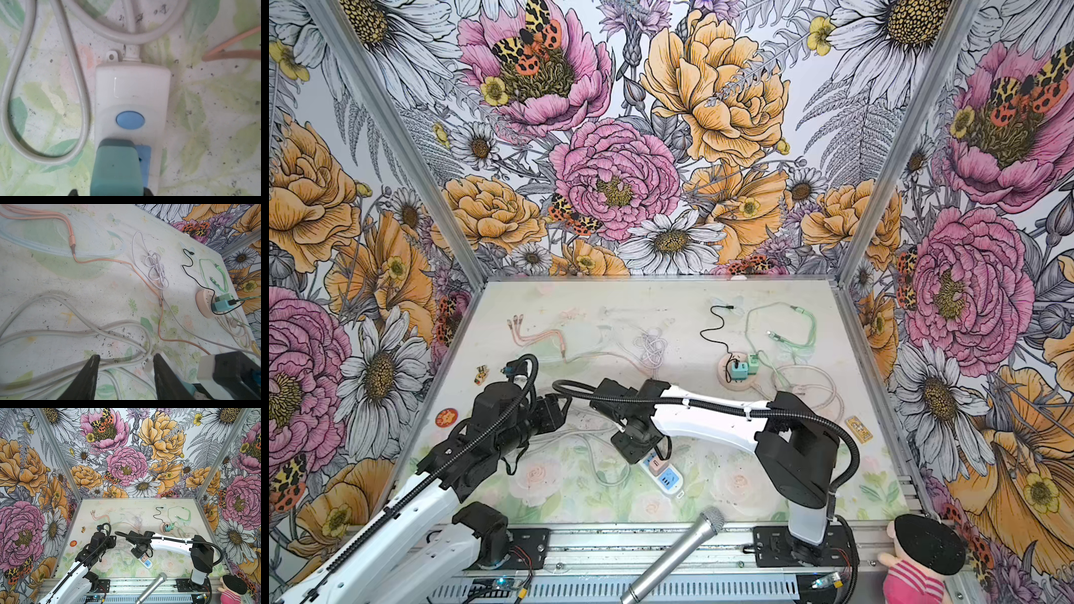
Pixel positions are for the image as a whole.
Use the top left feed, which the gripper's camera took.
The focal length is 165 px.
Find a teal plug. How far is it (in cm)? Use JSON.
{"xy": [116, 167], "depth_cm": 9.0}
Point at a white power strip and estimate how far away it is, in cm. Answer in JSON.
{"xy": [131, 90], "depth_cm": 11.1}
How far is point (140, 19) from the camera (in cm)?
12.8
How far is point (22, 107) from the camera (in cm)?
14.9
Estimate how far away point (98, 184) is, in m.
0.08
